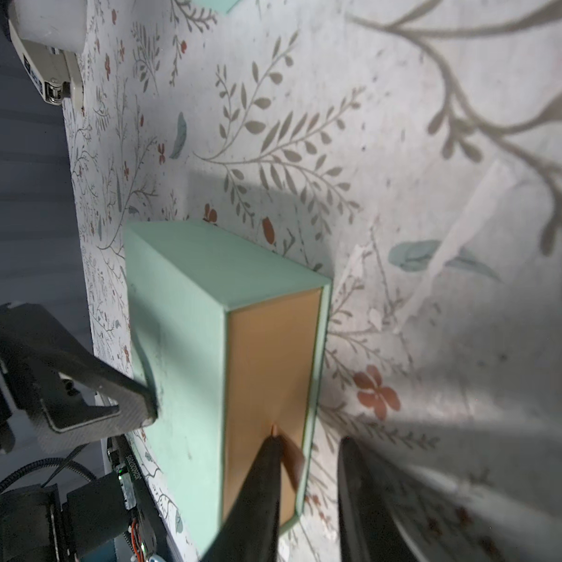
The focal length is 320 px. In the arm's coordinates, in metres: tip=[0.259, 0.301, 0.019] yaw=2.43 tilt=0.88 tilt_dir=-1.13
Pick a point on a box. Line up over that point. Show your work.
Box: at (226, 307)
Spot straight below the gripper: (336, 441)
Offset right in the image ≈ -0.004 m
Offset up in the image ≈ 0.046 m
Image right, in the arm's axes = (cos(yaw), sin(yaw)) = (cos(2.43), sin(2.43)) = (-0.757, 0.653)
Image up, in the arm's axes = (-sin(yaw), cos(yaw)) = (-0.653, -0.757)
Move = offset right · image right + offset up · image up = -0.004 · (-0.757, 0.653) + 0.046 · (-0.653, -0.757) = (-0.027, -0.037) m
New position = tip + move = (0.259, 0.301) + (-0.027, -0.037) = (0.232, 0.264) m
Distance to move = √((-0.027)² + (-0.037)²) = 0.046 m
Lined up already (within 0.02 m)? 0.046 ≥ 0.02, so no
